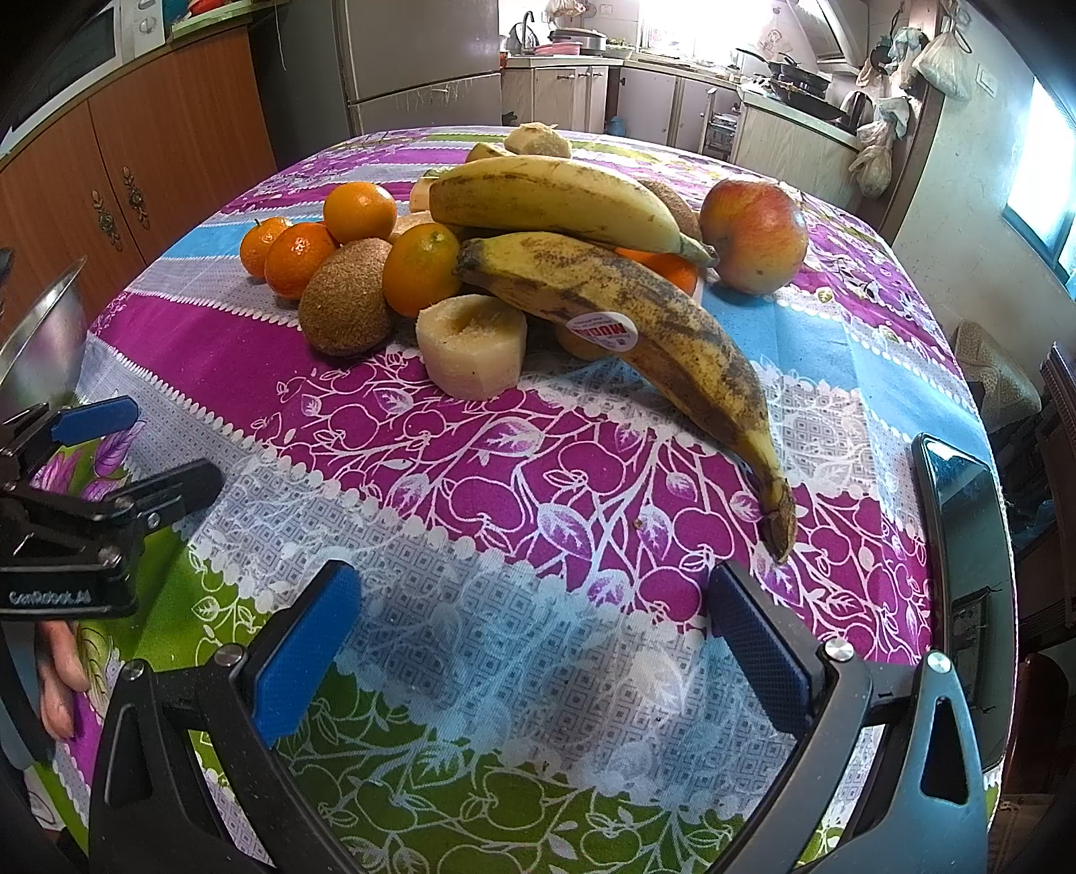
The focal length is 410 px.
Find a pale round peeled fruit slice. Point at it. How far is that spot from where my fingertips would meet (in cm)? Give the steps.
Where the fingertips would meet: pixel (540, 561), depth: about 12.9 cm
Pale round peeled fruit slice: pixel (472, 338), depth: about 13.5 cm
Forward = object depth - fingertip depth = 13.5 - 12.9 = 0.6 cm
Right of the fingertips: about -2.3 cm
Down from the fingertips: about -7.3 cm
Distance = sqrt(forward^2 + right^2 + down^2) = sqrt(0.6^2 + (-2.3)^2 + (-7.3)^2) = 7.7 cm
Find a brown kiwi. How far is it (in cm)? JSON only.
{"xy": [345, 316], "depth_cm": 14.6}
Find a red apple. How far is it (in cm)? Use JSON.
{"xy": [756, 228], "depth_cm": 15.8}
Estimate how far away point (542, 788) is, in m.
0.079
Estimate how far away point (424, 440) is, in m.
0.140
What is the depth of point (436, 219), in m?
0.139
